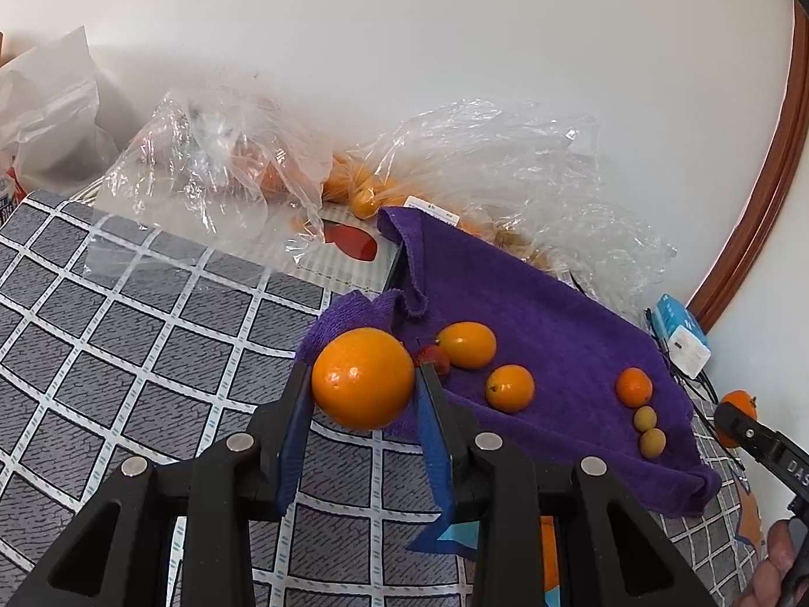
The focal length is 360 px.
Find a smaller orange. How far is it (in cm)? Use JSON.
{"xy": [363, 378], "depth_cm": 10.3}
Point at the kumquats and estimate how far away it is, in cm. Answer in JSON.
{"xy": [510, 388], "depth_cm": 19.9}
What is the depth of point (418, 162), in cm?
36.6
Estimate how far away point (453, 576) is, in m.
0.118
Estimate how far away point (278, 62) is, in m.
0.363
